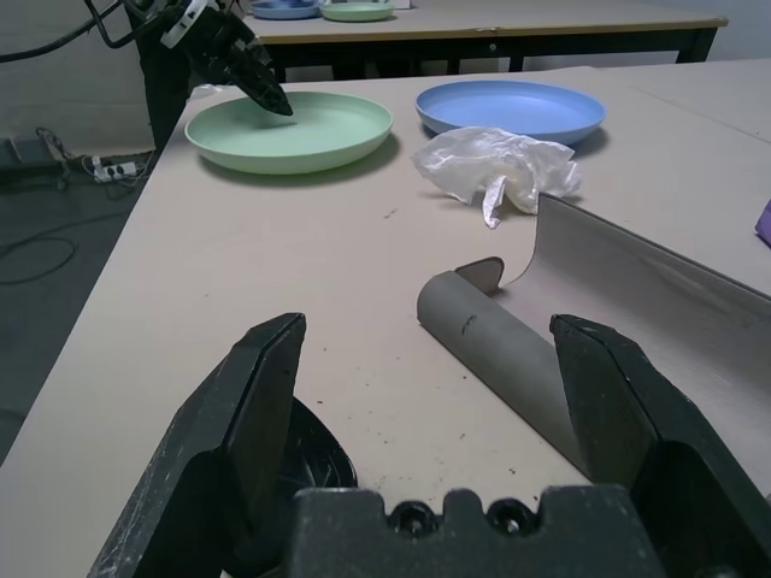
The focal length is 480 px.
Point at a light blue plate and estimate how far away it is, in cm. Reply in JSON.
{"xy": [539, 111], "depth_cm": 51.3}
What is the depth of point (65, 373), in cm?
20.8
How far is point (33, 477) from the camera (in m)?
0.169
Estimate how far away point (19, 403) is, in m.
1.184
